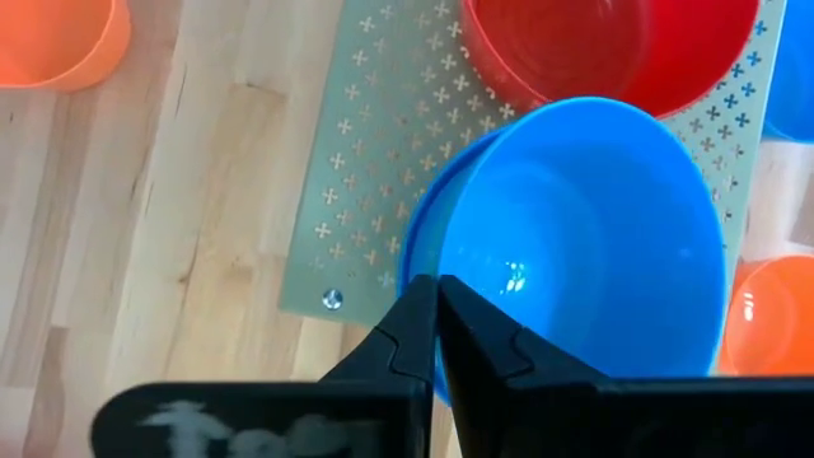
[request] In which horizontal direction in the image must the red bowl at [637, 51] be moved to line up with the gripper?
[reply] left
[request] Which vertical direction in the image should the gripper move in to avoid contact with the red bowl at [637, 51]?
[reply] down
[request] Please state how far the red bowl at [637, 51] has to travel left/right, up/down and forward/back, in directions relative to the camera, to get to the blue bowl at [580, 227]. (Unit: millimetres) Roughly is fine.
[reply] left: 37, then down: 83, then back: 22
